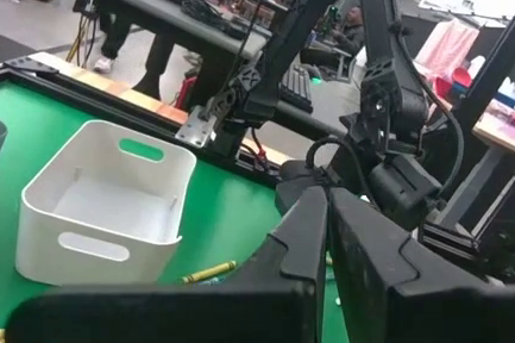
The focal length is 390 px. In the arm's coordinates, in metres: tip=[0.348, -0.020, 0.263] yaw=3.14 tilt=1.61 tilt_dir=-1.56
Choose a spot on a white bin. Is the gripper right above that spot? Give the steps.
White bin: pixel (104, 197)
Going straight down, the gripper lands: below the picture
Offset right in the picture ≈ -0.151 m
Offset up in the picture ≈ 0.328 m
Picture right, in the arm's axes = (cos(yaw), sin(yaw)) = (cos(3.14), sin(3.14)) = (-1.000, 0.002)
Picture up, in the arm's axes = (-sin(yaw), cos(yaw)) = (-0.002, -1.000)
Move = offset right × picture right + offset up × picture up = -0.151 × (-1.000, 0.002) + 0.328 × (-0.002, -1.000) = (0.150, -0.328) m
Goal = tip + move = (0.348, -0.020) + (0.150, -0.328) = (0.498, -0.348) m
Length of the move = √(0.150² + (-0.328)²) = 0.361 m
Lined up (within 0.02 m)? 0.361 ≥ 0.02, so no
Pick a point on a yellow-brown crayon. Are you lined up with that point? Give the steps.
Yellow-brown crayon: pixel (207, 274)
Going straight down, the gripper lands: below the picture
Offset right in the picture ≈ 0.002 m
Offset up in the picture ≈ 0.268 m
Picture right, in the arm's axes = (cos(yaw), sin(yaw)) = (cos(3.14), sin(3.14)) = (-1.000, 0.002)
Picture up, in the arm's axes = (-sin(yaw), cos(yaw)) = (-0.002, -1.000)
Move = offset right × picture right + offset up × picture up = 0.002 × (-1.000, 0.002) + 0.268 × (-0.002, -1.000) = (-0.003, -0.268) m
Goal = tip + move = (0.348, -0.020) + (-0.003, -0.268) = (0.345, -0.288) m
Length of the move = √((-0.003)² + (-0.268)²) = 0.268 m
Lined up (within 0.02 m)? 0.268 ≥ 0.02, so no
